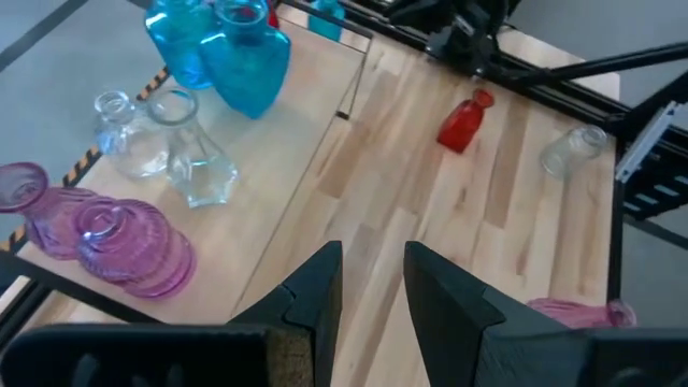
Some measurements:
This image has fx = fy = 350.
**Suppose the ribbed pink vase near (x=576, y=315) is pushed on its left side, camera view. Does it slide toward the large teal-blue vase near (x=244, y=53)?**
no

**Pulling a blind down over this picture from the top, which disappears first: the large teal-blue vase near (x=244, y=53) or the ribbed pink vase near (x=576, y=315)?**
the large teal-blue vase

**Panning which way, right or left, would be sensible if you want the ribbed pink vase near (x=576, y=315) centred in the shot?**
right

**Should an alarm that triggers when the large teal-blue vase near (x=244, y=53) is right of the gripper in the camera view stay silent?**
yes

